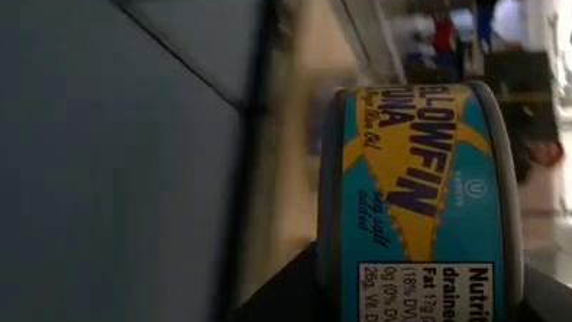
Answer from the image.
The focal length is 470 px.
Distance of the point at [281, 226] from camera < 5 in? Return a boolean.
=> False
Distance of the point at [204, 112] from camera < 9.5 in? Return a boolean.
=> False
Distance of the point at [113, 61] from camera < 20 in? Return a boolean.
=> True
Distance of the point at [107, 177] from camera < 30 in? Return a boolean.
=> True
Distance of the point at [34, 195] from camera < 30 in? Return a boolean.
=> True
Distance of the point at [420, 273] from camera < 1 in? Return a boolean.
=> False
